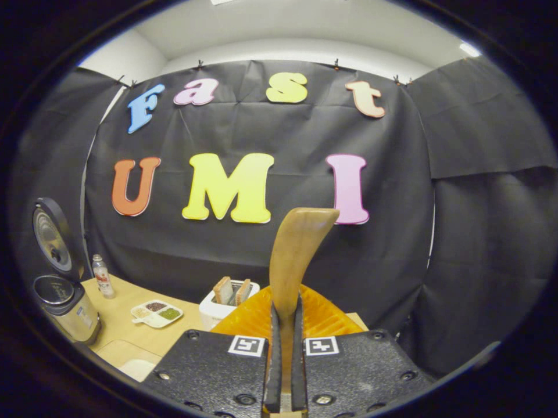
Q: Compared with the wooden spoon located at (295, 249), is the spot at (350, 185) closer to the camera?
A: no
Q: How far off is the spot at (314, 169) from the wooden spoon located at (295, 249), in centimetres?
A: 66.1
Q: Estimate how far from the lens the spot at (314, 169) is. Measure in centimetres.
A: 71.2
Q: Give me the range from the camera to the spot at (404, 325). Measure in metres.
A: 0.656
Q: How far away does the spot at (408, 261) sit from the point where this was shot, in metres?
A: 0.668
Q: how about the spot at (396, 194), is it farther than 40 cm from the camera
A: yes
